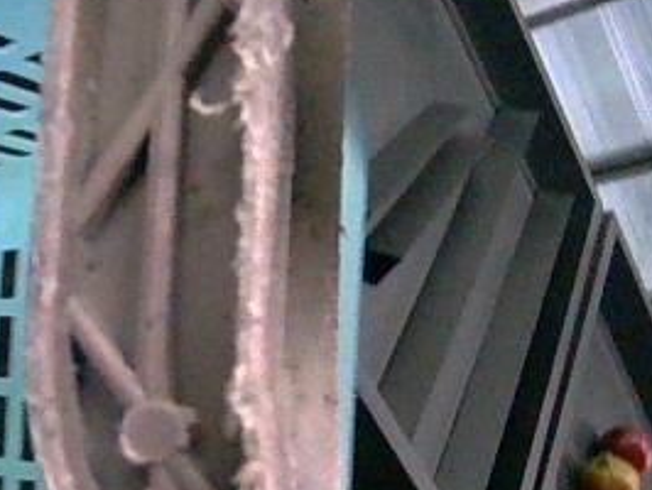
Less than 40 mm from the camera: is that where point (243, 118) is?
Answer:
no
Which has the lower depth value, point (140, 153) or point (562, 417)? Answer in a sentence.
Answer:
Comparing point (140, 153) with point (562, 417), the nearer to the camera is point (140, 153).
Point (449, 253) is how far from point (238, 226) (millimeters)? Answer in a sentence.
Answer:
The estimated distance from point (449, 253) to point (238, 226) is 995 mm.
